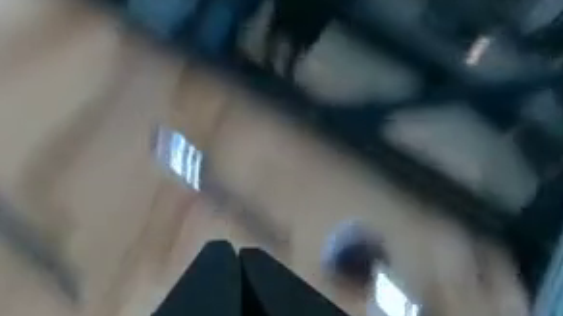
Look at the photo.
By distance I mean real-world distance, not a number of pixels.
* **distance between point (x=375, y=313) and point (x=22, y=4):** 36.8 cm
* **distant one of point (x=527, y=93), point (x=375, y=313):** point (x=527, y=93)
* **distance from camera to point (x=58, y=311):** 28.6 cm
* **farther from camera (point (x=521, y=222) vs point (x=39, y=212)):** point (x=521, y=222)
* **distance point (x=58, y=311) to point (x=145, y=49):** 32.1 cm
